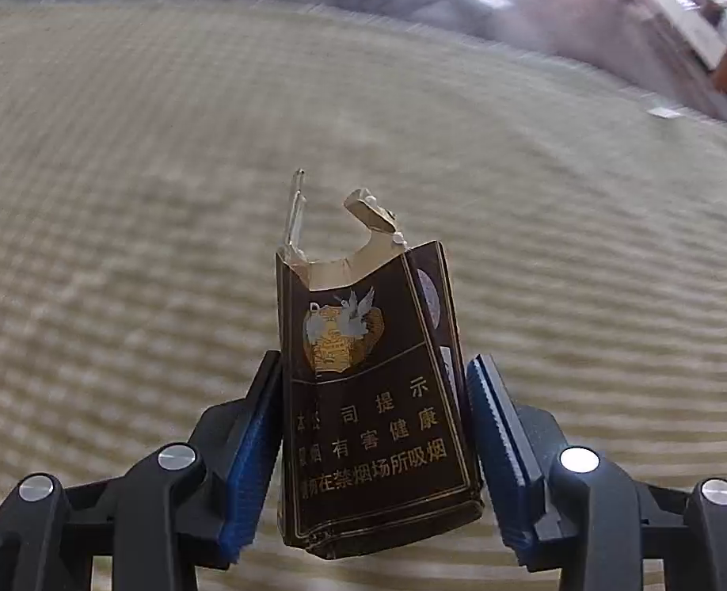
Operator: Between the checked cloth at (61, 230) and point (366, 144), which is at greater depth?
Robot: point (366, 144)
Operator: Looking at this photo, what's the depth of the torn brown cigarette pack at (370, 394)?
Robot: 11.0cm
Operator: Estimate the distance that separates the checked cloth at (61, 230) and point (511, 430).
Robot: 21.3cm
Operator: Pick the farther one: point (588, 350) or point (511, 430).
Robot: point (588, 350)
Operator: Report the point-to-point distance between point (366, 144) and the torn brown cigarette pack at (370, 394).
Robot: 17.3cm
Operator: Out of point (302, 564) and point (160, 395), which is closer in?
Robot: point (302, 564)
Operator: Tell me how far into the scene point (64, 162) sits, measured from the camera.
Robot: 22.1cm
Operator: From the camera, how far is point (659, 388)?
Robot: 19.4cm
